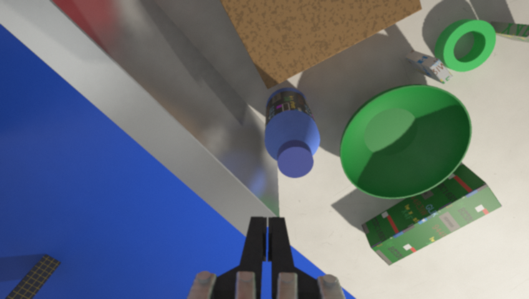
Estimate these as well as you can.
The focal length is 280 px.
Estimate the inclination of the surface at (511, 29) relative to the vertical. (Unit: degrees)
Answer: approx. 0 degrees
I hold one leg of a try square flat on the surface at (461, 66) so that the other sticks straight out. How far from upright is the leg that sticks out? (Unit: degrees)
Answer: approx. 0 degrees
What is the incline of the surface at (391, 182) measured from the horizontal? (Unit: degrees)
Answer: approx. 49 degrees
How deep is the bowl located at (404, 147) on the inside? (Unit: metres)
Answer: approx. 0.042m
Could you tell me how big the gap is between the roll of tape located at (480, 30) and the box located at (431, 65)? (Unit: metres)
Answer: approx. 0.013m
